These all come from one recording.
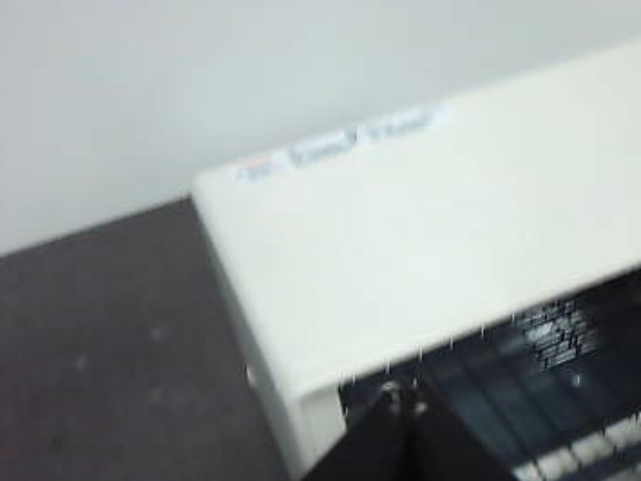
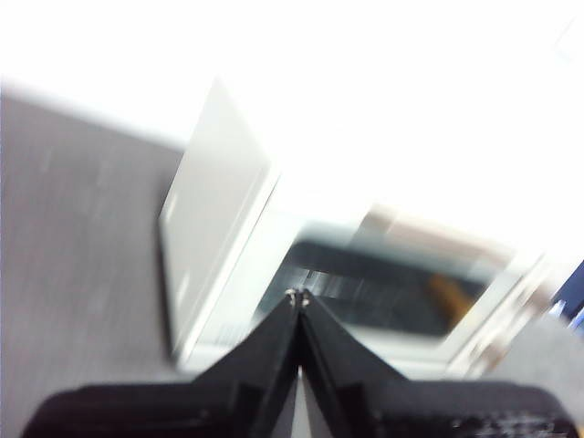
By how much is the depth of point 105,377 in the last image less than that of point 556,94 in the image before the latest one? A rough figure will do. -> 223 millimeters.
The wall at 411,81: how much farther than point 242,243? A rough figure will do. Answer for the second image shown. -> Roughly 548 millimeters.
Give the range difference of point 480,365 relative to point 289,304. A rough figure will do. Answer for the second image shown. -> Roughly 348 millimeters.
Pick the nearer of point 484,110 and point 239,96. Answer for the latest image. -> Point 239,96.
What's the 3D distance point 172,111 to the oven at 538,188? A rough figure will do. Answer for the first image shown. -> Roughly 472 millimeters.
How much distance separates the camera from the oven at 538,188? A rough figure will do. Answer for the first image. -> Roughly 450 millimeters.
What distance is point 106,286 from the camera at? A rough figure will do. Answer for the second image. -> Roughly 378 millimeters.
